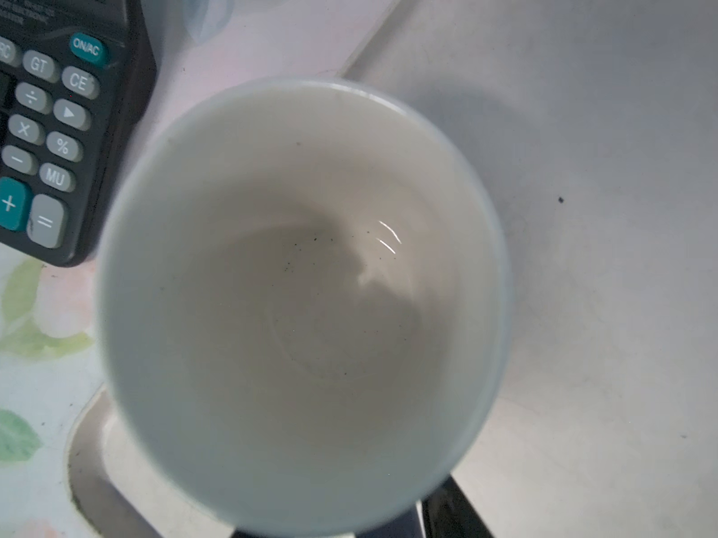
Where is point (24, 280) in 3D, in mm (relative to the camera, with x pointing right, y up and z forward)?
(-181, -6, 161)

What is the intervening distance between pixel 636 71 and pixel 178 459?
226mm

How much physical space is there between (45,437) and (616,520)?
285 millimetres

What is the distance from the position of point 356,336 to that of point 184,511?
0.120m

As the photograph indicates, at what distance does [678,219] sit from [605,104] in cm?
6.0

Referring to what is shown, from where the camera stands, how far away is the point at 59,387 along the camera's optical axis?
0.504 feet

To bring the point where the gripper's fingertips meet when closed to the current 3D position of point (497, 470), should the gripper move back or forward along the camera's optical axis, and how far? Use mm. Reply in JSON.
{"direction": "forward", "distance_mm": 45}

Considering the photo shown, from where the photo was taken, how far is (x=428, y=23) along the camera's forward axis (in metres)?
0.158

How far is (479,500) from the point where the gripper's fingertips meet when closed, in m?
0.084

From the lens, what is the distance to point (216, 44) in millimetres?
167

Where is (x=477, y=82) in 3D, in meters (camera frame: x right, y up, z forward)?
(0.057, 0.083, 0.154)

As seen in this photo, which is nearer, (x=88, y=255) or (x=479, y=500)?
(x=479, y=500)

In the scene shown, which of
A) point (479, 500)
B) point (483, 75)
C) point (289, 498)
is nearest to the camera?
point (289, 498)

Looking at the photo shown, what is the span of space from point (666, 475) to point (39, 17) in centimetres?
34.3

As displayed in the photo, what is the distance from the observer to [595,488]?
13.2 cm

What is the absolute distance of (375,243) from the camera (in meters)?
0.141

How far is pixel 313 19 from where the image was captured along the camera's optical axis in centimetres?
16.5

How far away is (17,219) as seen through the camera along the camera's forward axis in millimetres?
147

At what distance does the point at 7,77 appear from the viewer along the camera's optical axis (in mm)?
146

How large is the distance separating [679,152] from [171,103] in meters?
0.249

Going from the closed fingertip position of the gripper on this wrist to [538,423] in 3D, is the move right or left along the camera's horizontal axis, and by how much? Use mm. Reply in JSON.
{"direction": "right", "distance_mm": 85}

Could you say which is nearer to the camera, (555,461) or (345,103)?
(345,103)

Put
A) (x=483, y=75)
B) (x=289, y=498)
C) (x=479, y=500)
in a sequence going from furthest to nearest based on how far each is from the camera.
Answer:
(x=483, y=75) → (x=479, y=500) → (x=289, y=498)

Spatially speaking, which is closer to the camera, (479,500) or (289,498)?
(289,498)

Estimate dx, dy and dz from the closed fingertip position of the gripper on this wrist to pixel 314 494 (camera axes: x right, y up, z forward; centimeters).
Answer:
(-0.8, 1.2, -2.8)

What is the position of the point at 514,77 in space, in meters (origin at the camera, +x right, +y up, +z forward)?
(0.074, 0.085, 0.153)

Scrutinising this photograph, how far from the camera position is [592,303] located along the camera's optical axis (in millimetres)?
140
